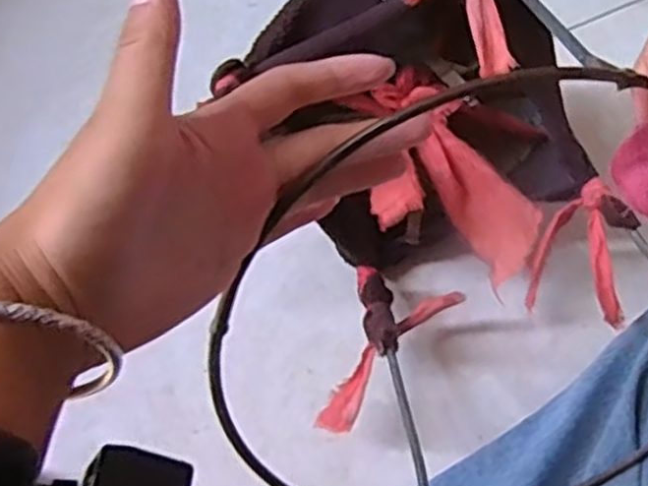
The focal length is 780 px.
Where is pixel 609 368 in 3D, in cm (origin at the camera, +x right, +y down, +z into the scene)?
(19.8, 8.6, 52.3)

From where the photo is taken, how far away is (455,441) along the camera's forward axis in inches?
22.54

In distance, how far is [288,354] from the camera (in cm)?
61.3

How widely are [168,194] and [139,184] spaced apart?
0.017 metres

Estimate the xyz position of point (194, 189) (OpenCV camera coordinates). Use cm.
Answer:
(-4.1, -1.9, 26.9)

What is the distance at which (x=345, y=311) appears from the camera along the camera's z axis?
0.626m

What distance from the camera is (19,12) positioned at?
30.55 inches

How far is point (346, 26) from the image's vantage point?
1.673ft

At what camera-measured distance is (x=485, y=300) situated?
0.615 m

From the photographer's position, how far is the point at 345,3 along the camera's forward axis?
0.513m

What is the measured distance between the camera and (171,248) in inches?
10.64

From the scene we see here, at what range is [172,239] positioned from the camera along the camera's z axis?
0.269 metres

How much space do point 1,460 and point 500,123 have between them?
423mm

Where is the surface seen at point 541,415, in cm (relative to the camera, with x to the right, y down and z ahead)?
(15.6, 12.2, 54.8)
